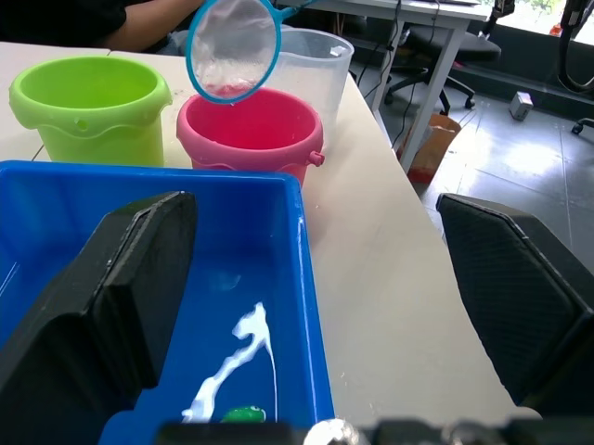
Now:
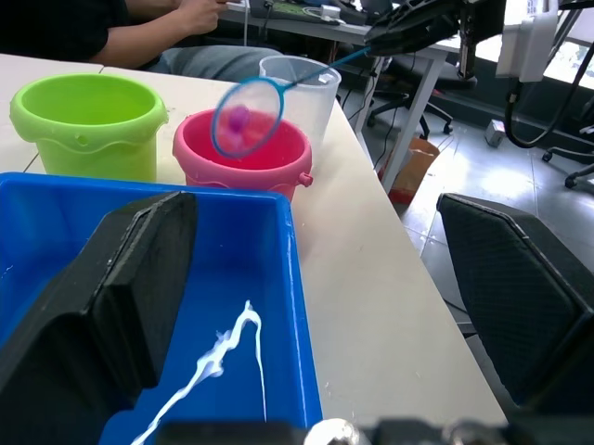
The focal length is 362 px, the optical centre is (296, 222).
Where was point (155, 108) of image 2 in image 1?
[157, 88]
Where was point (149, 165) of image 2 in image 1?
[155, 148]
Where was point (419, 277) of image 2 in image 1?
[441, 259]
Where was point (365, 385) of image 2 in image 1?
[383, 374]
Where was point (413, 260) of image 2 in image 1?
[434, 241]
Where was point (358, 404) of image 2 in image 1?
[376, 394]
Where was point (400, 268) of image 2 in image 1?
[420, 250]
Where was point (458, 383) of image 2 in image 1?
[484, 371]
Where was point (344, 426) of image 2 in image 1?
on the gripper
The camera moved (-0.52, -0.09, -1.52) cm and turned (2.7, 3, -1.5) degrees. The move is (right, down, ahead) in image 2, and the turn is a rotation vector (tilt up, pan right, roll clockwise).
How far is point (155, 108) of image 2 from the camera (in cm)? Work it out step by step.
In image 1: (157, 88)
Lens distortion: small
With the camera's turn undone = (157, 88) rotated by (-2.7, -3, 1.5) degrees = (141, 101)
Shift in x = 141 - 155 = -14 px
Pixels from centre = 141 - 296 = -155 px
Depth = (focal length * move right - pixels from centre * move ahead) / shift = (362 * (-0.52) - (-155) * (-1.52)) / (-14) = (-188.24 - 235.6) / (-14) = -423.84 / (-14) = 30.3 cm
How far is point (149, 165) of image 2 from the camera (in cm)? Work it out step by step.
In image 1: (155, 148)
Lens distortion: small
With the camera's turn undone = (155, 148) rotated by (-2.7, -3, 1.5) degrees = (136, 160)
Shift in x = 136 - 149 = -13 px
Pixels from centre = 136 - 296 = -160 px
Depth = (focal length * move right - pixels from centre * move ahead) / shift = (362 * (-0.52) - (-160) * (-1.52)) / (-13) = (-188.24 - 243.2) / (-13) = -431.44 / (-13) = 33.2 cm
